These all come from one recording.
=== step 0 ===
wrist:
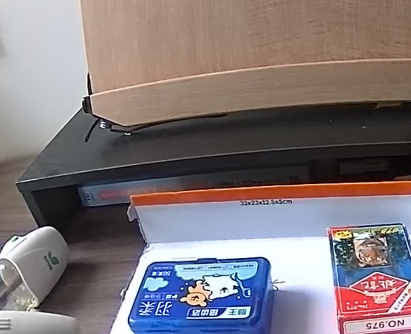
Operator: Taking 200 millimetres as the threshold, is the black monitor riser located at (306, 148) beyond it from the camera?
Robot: yes
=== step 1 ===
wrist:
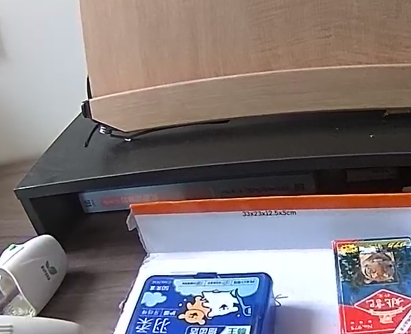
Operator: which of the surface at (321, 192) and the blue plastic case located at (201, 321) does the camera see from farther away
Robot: the surface at (321, 192)
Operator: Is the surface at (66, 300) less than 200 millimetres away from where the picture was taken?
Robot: no
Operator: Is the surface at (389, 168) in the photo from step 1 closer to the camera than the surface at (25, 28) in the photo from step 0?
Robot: yes
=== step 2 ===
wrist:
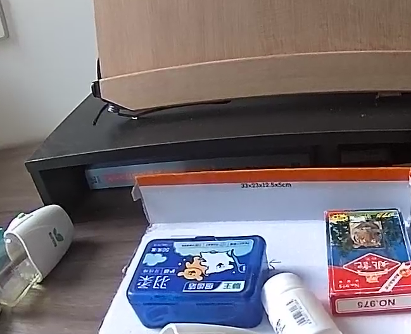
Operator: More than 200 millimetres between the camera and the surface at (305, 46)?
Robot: yes
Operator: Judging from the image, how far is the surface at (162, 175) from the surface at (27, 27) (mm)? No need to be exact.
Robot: 366 millimetres
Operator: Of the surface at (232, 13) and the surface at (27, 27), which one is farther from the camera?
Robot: the surface at (27, 27)
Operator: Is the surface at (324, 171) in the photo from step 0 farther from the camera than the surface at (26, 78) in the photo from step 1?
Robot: no
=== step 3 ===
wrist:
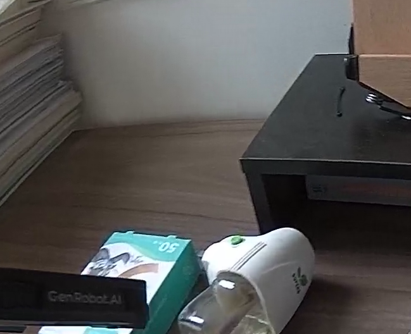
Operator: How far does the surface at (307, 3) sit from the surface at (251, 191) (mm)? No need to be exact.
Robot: 235 millimetres
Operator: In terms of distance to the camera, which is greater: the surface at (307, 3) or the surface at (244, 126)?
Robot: the surface at (244, 126)
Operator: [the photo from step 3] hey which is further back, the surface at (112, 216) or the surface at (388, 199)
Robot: the surface at (112, 216)
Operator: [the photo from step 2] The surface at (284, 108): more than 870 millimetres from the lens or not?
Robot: no
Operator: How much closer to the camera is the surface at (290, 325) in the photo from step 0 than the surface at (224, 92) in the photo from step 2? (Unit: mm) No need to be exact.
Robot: 120 millimetres
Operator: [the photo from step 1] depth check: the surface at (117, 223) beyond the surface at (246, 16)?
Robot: yes
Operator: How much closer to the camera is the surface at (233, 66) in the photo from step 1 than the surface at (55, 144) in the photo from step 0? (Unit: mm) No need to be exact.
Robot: 80 millimetres
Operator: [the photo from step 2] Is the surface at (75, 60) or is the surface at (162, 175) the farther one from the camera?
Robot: the surface at (75, 60)
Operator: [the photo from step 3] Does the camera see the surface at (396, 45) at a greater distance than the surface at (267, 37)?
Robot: no
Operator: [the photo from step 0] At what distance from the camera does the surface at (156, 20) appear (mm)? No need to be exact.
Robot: 407 millimetres
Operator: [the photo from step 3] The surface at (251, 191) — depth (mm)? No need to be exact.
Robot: 307 millimetres
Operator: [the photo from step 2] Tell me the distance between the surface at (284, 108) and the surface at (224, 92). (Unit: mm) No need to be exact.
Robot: 55 millimetres
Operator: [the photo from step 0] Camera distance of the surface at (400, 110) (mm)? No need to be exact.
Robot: 362 millimetres
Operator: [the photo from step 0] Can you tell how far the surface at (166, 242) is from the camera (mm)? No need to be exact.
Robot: 400 millimetres
